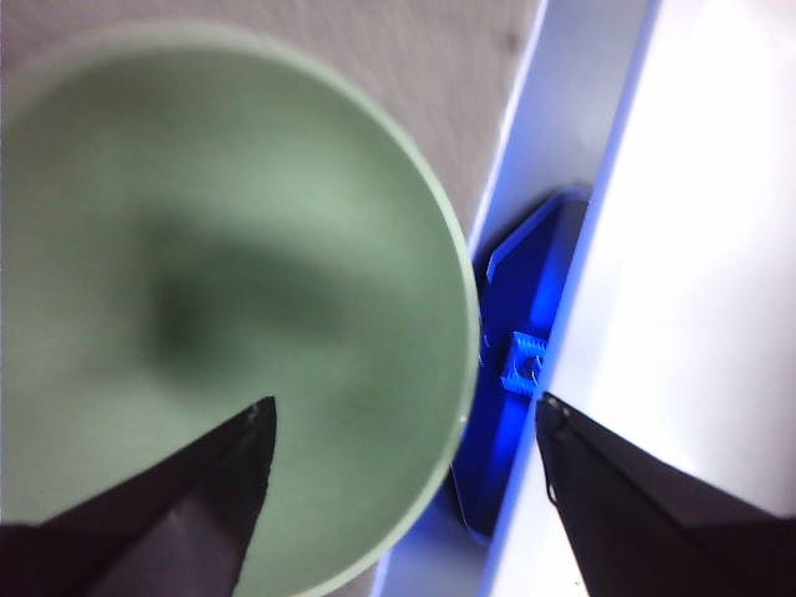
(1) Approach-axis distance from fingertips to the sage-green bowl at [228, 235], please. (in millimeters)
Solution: About 87 mm.
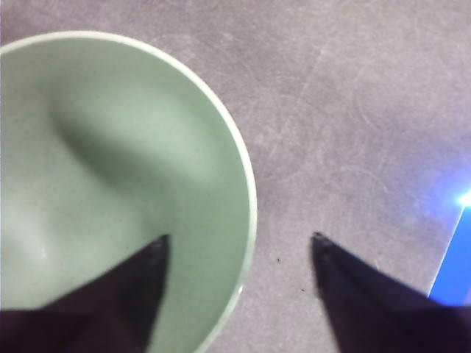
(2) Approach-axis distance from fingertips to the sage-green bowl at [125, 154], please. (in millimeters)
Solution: About 105 mm.
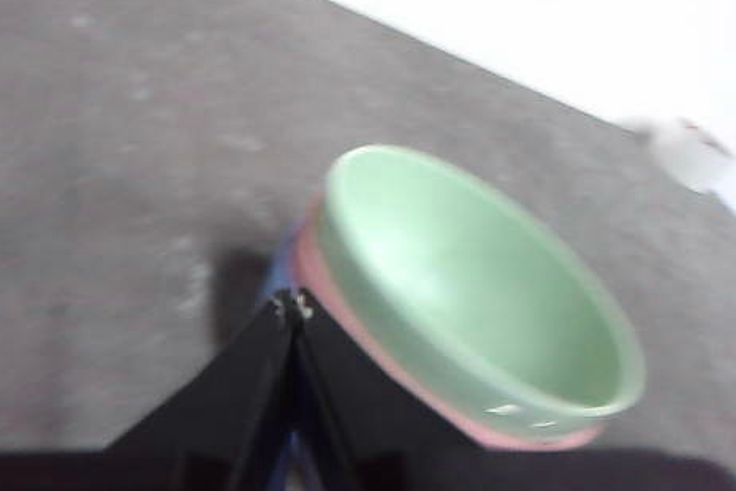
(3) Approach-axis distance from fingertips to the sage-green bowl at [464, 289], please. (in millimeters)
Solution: About 208 mm.
